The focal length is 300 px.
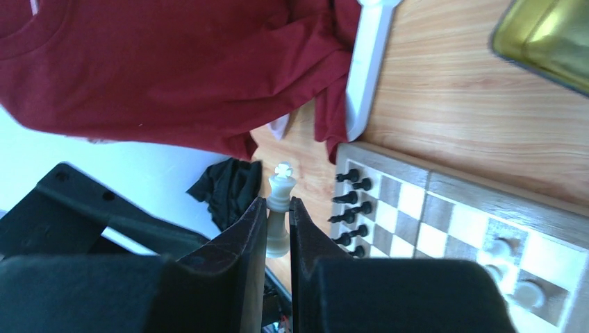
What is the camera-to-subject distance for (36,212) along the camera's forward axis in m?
0.19

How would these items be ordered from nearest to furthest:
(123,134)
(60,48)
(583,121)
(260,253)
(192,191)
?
(260,253) → (583,121) → (60,48) → (123,134) → (192,191)

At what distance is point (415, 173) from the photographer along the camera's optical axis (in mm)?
303

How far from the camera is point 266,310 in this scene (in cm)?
64.7

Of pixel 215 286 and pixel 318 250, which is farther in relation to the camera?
pixel 318 250

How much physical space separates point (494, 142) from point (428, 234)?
10.5cm

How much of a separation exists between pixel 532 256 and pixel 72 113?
49.0 centimetres

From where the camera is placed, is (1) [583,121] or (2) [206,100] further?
(2) [206,100]

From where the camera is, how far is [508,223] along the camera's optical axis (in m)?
0.23

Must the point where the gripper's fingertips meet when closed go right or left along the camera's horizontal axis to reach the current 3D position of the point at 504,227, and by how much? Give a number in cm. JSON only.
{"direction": "right", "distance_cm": 17.5}

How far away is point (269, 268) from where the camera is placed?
72.7 centimetres

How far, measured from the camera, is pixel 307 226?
3.97 inches

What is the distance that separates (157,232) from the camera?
184 millimetres

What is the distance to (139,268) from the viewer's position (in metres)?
0.03

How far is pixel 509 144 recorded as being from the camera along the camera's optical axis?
0.820 feet

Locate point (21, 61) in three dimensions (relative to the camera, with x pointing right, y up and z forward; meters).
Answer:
(-0.286, 0.110, 0.314)

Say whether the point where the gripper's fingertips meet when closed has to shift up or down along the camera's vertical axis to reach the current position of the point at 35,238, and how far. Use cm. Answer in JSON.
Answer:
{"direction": "down", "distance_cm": 2.7}

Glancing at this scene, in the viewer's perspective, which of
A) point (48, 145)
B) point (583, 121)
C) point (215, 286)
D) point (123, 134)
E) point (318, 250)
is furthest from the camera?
point (48, 145)

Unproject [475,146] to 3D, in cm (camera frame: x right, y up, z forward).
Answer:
(17.0, 1.7, 27.4)

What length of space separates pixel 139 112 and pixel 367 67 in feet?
0.99

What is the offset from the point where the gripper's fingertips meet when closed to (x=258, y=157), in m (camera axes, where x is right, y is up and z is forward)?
(-0.075, 0.038, 0.573)

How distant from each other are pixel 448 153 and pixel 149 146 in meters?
0.68

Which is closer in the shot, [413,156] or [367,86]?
[413,156]

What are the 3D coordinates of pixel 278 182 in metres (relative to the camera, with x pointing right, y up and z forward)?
(-0.006, -0.008, 0.138)

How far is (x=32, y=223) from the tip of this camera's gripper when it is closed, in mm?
162

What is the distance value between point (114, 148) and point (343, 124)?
595 mm

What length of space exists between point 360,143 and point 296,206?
274mm
